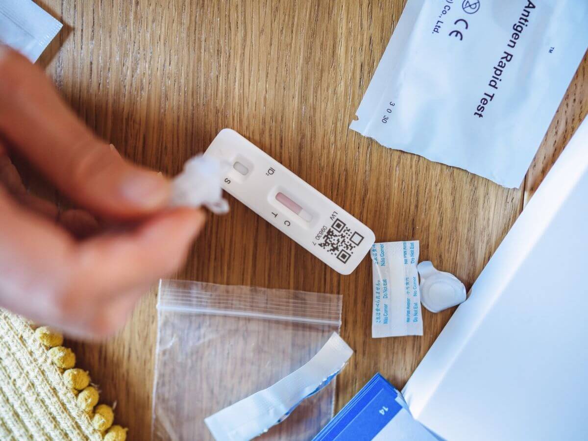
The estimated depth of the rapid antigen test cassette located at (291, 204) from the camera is 22.5 cm.
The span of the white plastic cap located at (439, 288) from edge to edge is 1.6 cm.
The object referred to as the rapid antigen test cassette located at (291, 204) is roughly 6.9 cm long.
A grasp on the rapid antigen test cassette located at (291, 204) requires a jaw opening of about 1.9 cm.
